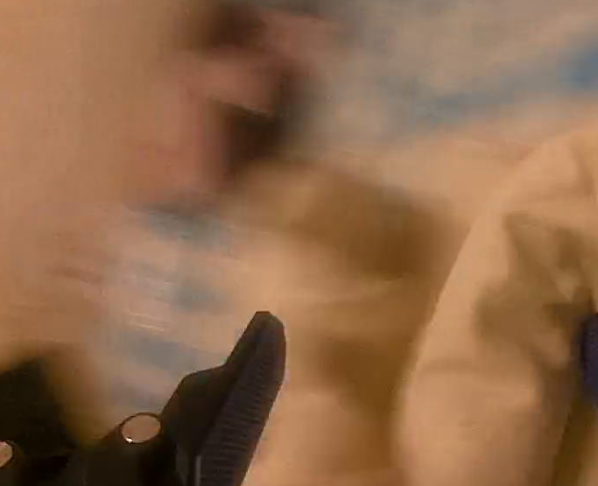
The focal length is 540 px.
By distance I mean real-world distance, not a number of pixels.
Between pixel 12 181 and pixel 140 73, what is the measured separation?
0.392m

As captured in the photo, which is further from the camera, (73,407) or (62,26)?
(62,26)

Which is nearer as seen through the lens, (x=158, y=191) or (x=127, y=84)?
(x=158, y=191)

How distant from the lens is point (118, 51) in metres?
1.161

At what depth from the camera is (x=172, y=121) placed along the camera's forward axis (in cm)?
91.9

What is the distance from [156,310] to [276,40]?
0.502m

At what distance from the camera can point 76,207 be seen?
3.819ft

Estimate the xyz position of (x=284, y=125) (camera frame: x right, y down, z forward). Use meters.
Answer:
(-0.024, -0.174, 0.798)

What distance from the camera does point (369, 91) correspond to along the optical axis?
2.188 ft

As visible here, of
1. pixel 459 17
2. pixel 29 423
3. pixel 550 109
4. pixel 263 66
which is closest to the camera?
pixel 29 423

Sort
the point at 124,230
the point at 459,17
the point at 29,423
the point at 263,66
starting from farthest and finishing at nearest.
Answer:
1. the point at 124,230
2. the point at 263,66
3. the point at 459,17
4. the point at 29,423

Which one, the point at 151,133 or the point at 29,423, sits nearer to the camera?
the point at 29,423

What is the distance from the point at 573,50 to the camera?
350 millimetres

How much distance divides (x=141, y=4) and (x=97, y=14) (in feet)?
0.362

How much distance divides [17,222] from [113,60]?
1.408 feet

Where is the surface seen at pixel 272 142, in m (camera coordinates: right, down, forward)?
(-0.041, -0.147, 0.792)

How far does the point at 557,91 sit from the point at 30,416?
40.4 cm

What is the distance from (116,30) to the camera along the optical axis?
1156mm

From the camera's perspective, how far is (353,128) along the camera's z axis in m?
0.663

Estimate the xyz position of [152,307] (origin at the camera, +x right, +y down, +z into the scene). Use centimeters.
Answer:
(-26.6, 11.7, 94.1)

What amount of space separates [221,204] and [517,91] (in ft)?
1.980

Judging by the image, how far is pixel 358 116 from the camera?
2.190ft

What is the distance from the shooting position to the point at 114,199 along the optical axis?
1188 mm
